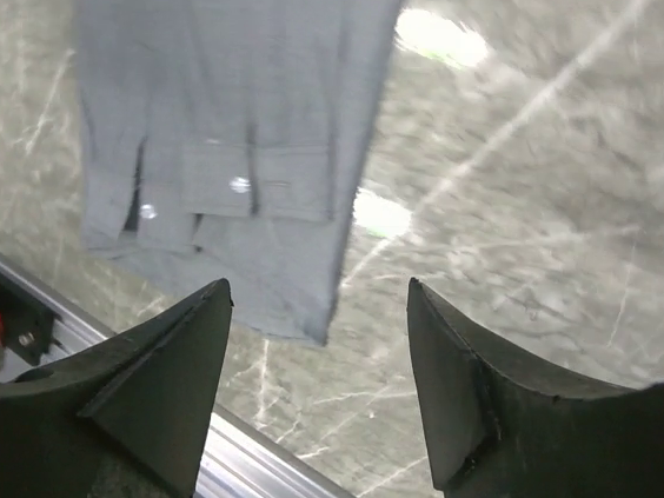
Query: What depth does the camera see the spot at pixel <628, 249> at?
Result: 24.3 centimeters.
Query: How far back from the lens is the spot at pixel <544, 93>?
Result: 24.0 centimeters.
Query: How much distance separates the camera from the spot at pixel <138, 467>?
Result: 8.1 centimeters.
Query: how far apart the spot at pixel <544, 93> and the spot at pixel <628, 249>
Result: 9.3 centimeters.
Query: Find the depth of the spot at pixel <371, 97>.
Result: 27.7 centimeters.
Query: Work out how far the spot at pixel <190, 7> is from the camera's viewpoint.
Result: 30.5 centimeters.
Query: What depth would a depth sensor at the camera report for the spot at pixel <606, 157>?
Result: 23.6 centimeters.
